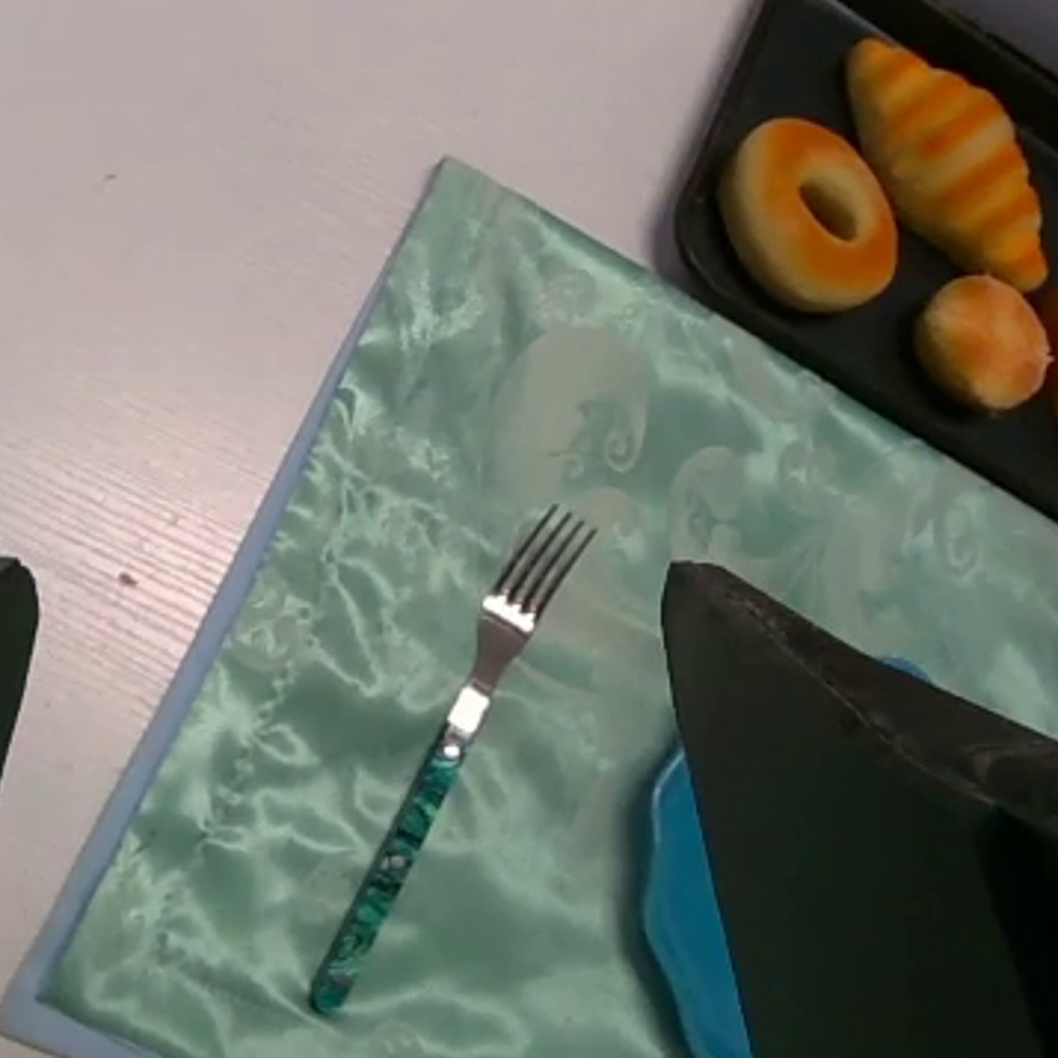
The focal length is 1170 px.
Grasp planning: width of the donut located at <804, 208>? Tell me briefly. Answer: Close to 0.077 meters.
Say the depth of the fork. Tell me briefly. Answer: Roughly 0.500 meters from the viewpoint.
